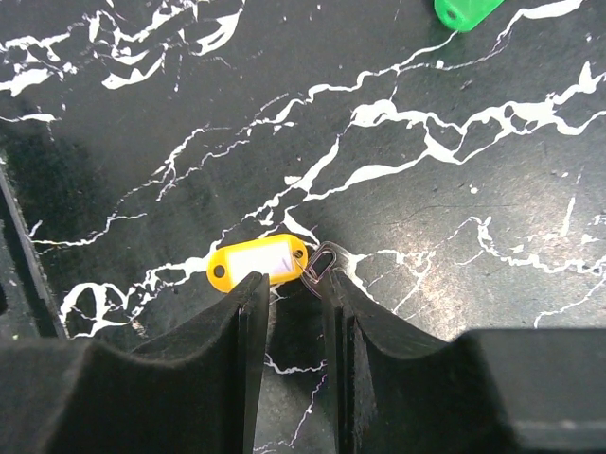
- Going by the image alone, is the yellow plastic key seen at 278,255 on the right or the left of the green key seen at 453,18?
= left
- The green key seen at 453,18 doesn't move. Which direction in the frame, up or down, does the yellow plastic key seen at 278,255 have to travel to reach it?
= up
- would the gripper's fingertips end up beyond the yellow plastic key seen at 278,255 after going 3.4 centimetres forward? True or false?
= true
